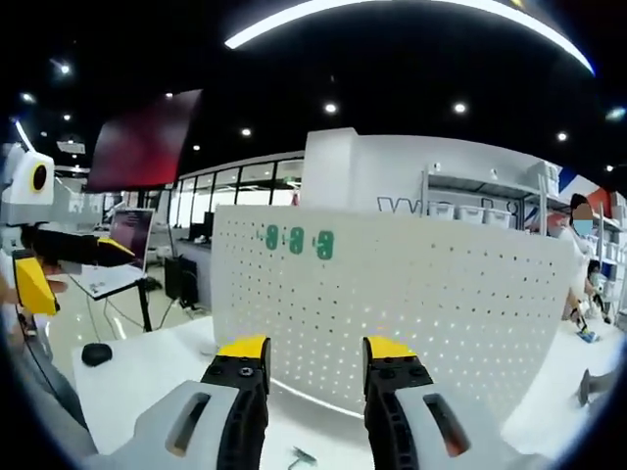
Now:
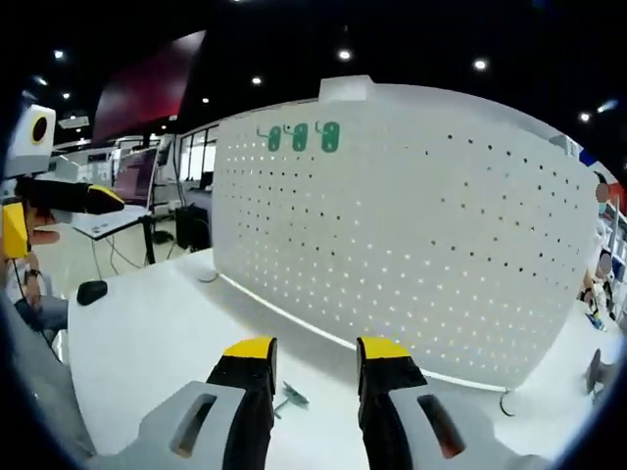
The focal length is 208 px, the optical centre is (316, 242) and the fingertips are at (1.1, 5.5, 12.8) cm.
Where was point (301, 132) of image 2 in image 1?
[297, 236]
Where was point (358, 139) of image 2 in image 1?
[350, 249]
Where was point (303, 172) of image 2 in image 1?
[300, 269]
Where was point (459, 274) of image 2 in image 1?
[447, 326]
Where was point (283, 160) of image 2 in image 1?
[281, 258]
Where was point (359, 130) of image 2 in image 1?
[351, 241]
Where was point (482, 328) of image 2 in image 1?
[472, 367]
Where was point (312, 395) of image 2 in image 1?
[320, 455]
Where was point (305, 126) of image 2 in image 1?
[301, 230]
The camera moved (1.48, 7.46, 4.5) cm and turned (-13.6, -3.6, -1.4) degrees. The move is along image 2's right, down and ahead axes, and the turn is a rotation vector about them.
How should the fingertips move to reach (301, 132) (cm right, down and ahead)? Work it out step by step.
Match in image 1: (297, 236)
Lens distortion: too large to triangulate
Depth by eye ≈ 27.7 cm
Right of the camera ≈ -2.3 cm
Down from the camera ≈ -16.3 cm
From the fingertips = (right, down, depth) − fingertips = (-2.3, -16.3, 27.7) − (1.1, 5.5, 12.8) = (-3.4, -21.8, 14.9) cm
Between the fingers? no
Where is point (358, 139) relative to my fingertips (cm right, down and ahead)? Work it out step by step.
Match in image 1: (350, 249)
Lens distortion: too large to triangulate
Depth by eye ≈ 23.8 cm
Right of the camera ≈ 5.3 cm
Down from the camera ≈ -13.2 cm
From the fingertips = (right, down, depth) − fingertips = (5.3, -13.2, 23.8) − (1.1, 5.5, 12.8) = (4.2, -18.7, 11.0) cm
Between the fingers? no
